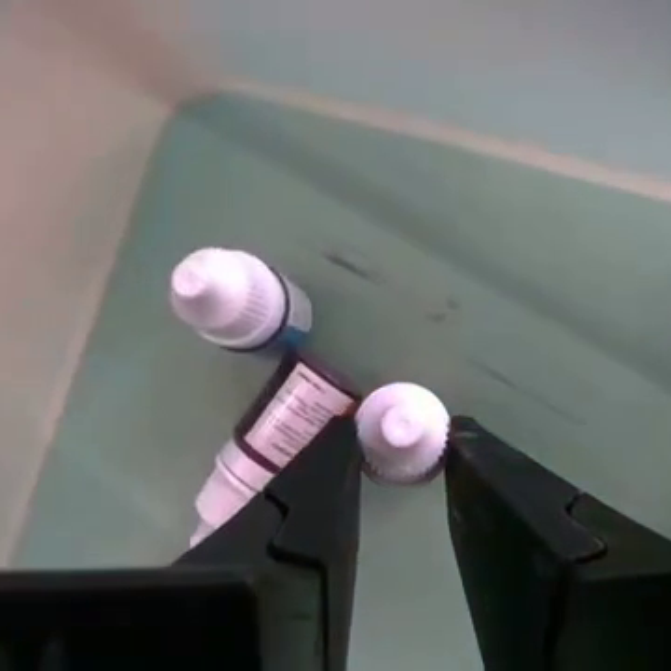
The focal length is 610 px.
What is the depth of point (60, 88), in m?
0.16
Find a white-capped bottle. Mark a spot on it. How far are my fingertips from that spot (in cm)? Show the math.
Where the fingertips would meet: pixel (402, 440), depth ≈ 10.9 cm
White-capped bottle: pixel (399, 429), depth ≈ 9.5 cm
Forward = object depth − fingertip depth = 9.5 − 10.9 = -1.4 cm
Right of the fingertips ≈ -0.2 cm
Down from the fingertips ≈ -0.4 cm
Distance = √(forward² + right² + down²) = √((-1.4)² + (-0.2)² + (-0.4)²) = 1.5 cm
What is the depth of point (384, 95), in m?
0.14
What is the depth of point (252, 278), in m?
0.10
